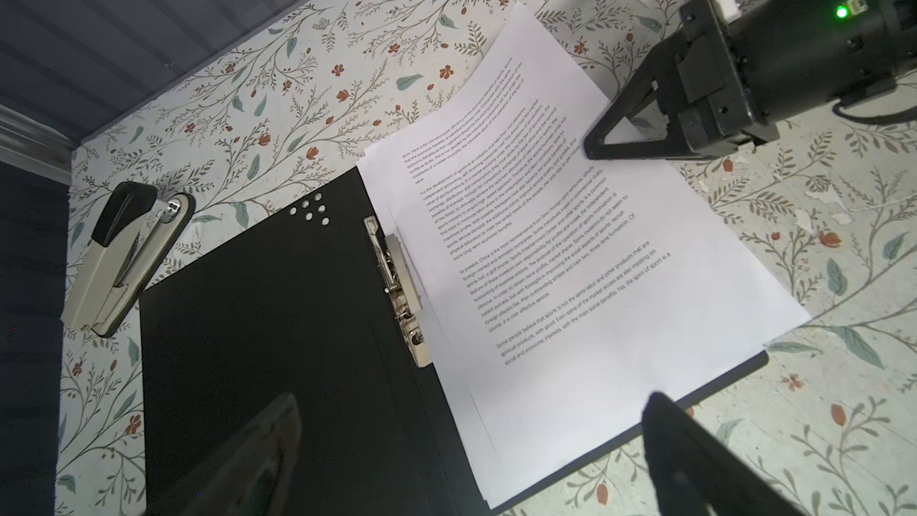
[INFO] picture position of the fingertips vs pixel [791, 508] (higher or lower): higher
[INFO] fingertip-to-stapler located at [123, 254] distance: 44.4 centimetres
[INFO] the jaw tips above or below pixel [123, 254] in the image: below
